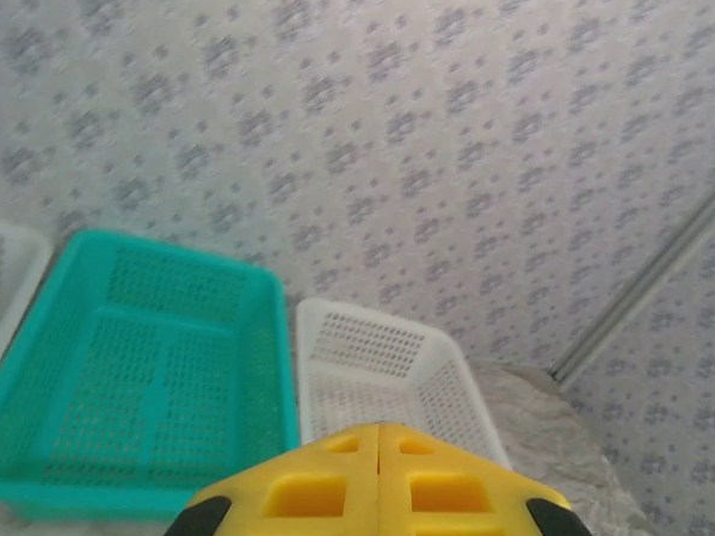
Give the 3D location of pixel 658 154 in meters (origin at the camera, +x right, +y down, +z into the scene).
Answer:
(0.482, -0.182, 0.732)

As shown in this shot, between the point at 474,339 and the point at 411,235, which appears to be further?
the point at 474,339

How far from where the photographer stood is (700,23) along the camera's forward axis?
2.015ft

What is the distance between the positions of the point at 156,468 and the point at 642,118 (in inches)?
31.25

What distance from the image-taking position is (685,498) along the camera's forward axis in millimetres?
759

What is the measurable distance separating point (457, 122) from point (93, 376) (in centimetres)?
54.9

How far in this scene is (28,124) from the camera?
51.3 centimetres

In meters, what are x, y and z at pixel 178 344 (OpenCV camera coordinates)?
(-0.239, 0.102, 0.631)

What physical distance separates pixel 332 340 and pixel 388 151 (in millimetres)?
283

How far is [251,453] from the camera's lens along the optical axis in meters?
0.513

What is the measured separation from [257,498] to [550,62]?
0.671 meters

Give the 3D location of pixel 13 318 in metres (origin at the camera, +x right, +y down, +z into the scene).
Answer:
(-0.322, 0.047, 0.443)

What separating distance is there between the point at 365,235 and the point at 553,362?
0.581m

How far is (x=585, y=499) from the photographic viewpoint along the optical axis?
718mm

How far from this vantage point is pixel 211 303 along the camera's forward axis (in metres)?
0.666

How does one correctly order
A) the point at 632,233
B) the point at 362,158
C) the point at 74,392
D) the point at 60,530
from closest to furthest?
the point at 60,530 < the point at 74,392 < the point at 362,158 < the point at 632,233

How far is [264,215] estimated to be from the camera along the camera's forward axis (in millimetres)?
643

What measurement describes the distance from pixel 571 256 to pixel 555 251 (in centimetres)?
4.0

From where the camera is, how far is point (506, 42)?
57.4 cm

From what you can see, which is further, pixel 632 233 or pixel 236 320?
pixel 632 233

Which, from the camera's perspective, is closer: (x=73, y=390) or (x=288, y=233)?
(x=73, y=390)

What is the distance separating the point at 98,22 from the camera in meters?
0.473

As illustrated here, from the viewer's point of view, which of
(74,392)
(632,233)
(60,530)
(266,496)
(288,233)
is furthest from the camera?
(632,233)
